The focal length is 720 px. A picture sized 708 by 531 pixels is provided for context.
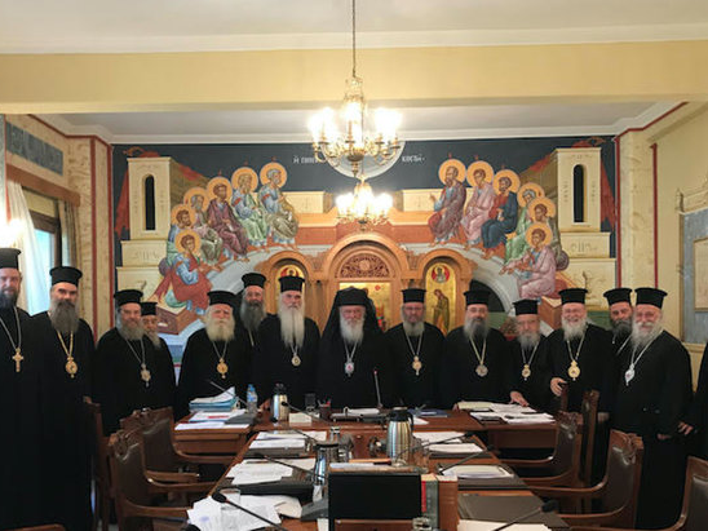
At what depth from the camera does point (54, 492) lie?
16.7 ft

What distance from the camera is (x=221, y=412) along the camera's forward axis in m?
5.04

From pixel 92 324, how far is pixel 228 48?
13.8ft

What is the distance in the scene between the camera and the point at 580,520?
3.15 metres

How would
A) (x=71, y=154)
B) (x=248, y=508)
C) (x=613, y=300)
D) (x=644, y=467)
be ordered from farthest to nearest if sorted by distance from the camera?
1. (x=71, y=154)
2. (x=613, y=300)
3. (x=644, y=467)
4. (x=248, y=508)

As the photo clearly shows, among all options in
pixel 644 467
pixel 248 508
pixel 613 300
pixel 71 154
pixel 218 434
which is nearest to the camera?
pixel 248 508

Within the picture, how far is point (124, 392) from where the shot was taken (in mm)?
6122

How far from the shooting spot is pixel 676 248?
310 inches

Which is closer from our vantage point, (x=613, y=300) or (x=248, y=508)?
(x=248, y=508)

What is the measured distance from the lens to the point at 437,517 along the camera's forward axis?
2386 millimetres

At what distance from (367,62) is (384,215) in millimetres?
2455

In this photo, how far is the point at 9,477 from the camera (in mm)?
4780

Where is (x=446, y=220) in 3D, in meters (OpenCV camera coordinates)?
(1.12, -0.55, 8.82)

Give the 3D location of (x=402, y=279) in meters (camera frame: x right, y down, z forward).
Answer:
(0.58, 0.17, 8.68)

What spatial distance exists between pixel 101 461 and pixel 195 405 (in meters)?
0.95

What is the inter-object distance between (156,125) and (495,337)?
4.60 metres

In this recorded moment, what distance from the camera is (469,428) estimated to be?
442 cm

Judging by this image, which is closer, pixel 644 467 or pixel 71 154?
pixel 644 467

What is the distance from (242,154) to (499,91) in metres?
4.08

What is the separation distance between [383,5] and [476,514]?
3667 mm

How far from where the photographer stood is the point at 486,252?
347 inches

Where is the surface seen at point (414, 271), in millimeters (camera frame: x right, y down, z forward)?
(720, 77, 8727)

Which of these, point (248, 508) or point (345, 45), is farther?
point (345, 45)
